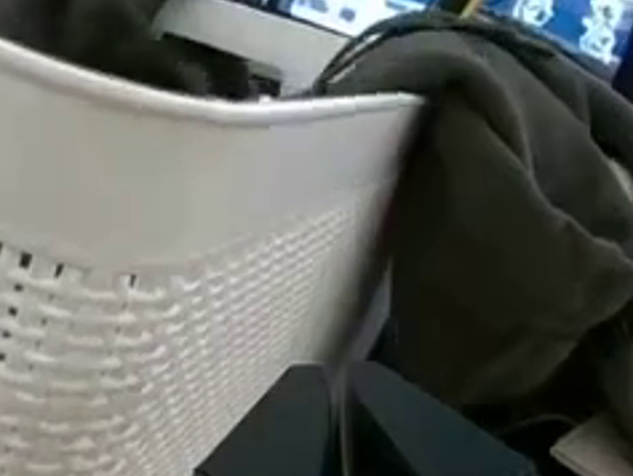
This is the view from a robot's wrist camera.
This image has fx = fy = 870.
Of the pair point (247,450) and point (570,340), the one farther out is point (570,340).
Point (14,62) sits 10.6 centimetres from the camera.
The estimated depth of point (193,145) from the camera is 11.3 centimetres.
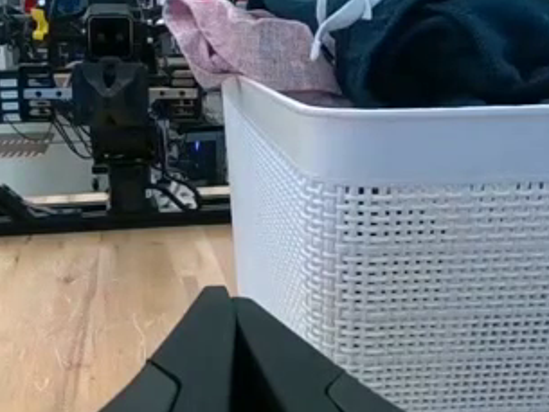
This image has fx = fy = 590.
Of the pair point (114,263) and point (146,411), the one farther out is point (114,263).
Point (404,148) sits 19.6 centimetres from the camera.
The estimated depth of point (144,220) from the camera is 73.2 centimetres.
